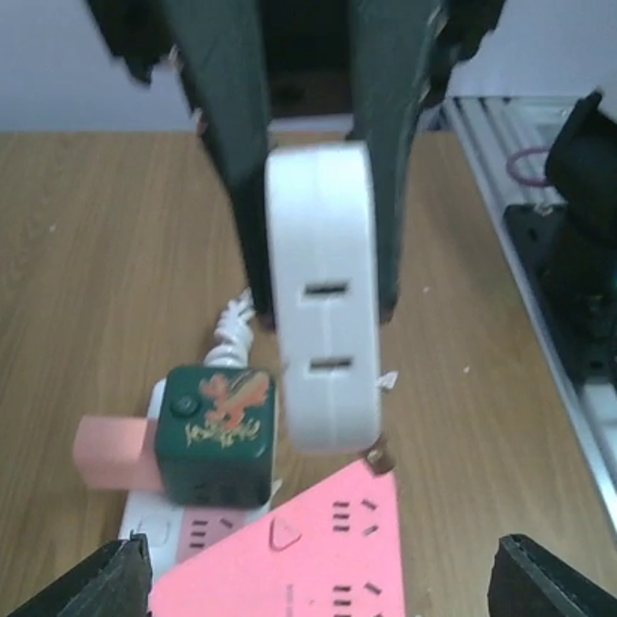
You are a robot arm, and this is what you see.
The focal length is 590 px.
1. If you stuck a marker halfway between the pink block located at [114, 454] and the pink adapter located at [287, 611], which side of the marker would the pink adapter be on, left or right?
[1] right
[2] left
1
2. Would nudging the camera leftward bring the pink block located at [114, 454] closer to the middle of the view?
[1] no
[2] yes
2
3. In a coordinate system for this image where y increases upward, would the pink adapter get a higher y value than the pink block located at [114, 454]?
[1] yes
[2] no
2
